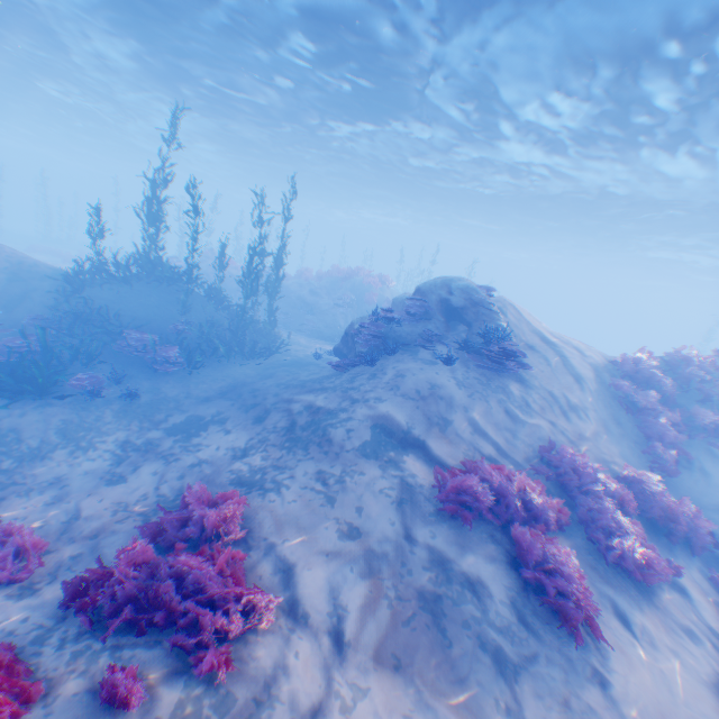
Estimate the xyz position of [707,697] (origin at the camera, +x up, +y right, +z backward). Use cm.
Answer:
(-485, 499, -516)

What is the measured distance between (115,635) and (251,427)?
216 inches

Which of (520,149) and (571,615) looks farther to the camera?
(520,149)

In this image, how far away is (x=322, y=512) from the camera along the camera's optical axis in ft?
21.0

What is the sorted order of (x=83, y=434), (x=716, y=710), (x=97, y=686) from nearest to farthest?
(x=97, y=686), (x=716, y=710), (x=83, y=434)

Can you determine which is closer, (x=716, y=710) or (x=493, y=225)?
(x=716, y=710)

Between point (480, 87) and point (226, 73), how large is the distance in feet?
42.9

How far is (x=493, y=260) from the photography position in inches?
3068

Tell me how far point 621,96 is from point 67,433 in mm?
21632

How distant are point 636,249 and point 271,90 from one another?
131 feet

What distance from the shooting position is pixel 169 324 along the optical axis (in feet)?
45.6

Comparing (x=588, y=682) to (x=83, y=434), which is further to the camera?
(x=83, y=434)

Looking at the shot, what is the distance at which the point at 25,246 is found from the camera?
3422cm

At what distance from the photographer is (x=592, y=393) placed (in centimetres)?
1073

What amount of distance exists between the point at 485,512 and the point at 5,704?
19.8 ft

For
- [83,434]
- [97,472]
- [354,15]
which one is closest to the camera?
[97,472]

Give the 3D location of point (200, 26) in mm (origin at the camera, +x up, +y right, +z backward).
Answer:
(14000, -6681, -15109)

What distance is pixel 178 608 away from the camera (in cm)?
410

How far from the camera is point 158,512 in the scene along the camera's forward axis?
677cm

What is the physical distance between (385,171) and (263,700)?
3273 centimetres

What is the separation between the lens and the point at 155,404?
420 inches

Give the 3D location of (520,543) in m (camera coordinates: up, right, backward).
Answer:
(-2.93, 2.57, -5.73)

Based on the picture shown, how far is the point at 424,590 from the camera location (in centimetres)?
525
